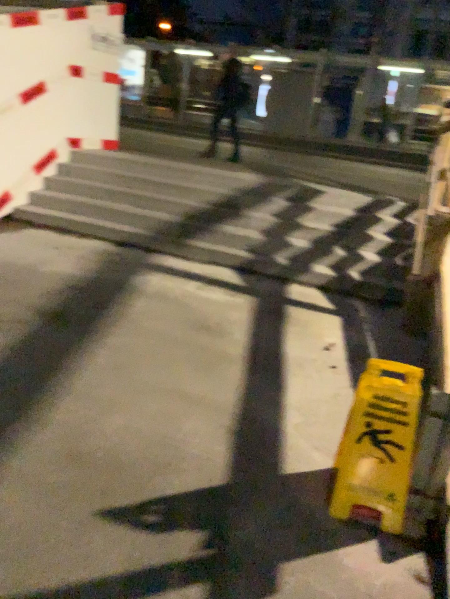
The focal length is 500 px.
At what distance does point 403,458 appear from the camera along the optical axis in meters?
1.99

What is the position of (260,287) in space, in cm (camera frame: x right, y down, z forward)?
(35, -5, 492)

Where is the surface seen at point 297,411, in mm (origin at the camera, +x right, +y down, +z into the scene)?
(402, 651, 2752)

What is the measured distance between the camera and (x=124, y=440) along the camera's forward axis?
7.54ft

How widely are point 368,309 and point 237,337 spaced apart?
1553mm

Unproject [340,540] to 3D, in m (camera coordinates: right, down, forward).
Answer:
(0.43, 0.93, 1.88)

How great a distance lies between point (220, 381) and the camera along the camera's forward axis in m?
2.98

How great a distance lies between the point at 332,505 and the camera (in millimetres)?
1984

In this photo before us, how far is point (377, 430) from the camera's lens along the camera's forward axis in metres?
2.00

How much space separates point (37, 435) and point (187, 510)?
793mm

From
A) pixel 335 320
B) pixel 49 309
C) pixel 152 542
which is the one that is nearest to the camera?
pixel 152 542

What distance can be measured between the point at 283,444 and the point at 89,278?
268 cm

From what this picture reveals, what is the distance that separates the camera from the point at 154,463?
2.16 meters

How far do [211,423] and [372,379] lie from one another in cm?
88

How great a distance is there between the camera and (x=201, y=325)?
379 cm

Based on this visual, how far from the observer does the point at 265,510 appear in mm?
1982

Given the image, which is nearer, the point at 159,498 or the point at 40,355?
the point at 159,498

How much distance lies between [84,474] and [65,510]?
20 centimetres

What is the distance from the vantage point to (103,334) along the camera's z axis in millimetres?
3375

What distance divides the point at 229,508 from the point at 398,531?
0.66 m

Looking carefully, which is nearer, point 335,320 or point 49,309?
point 49,309

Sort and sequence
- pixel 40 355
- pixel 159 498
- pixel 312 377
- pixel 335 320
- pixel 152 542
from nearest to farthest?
pixel 152 542 → pixel 159 498 → pixel 40 355 → pixel 312 377 → pixel 335 320

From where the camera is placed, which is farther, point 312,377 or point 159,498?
point 312,377
